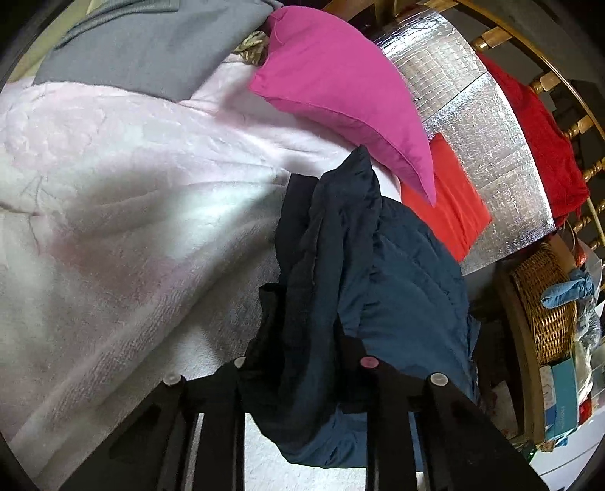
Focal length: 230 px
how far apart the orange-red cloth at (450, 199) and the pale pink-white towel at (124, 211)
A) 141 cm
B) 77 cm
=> B
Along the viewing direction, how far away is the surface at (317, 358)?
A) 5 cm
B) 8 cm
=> B
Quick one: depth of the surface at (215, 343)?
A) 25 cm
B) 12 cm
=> B
